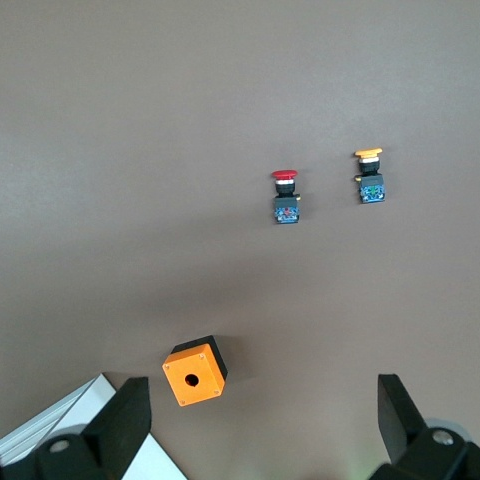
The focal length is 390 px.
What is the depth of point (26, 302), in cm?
64.8
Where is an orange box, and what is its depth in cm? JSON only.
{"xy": [194, 369], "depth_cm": 59.7}
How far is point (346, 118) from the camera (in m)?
0.571
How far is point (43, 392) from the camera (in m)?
0.683
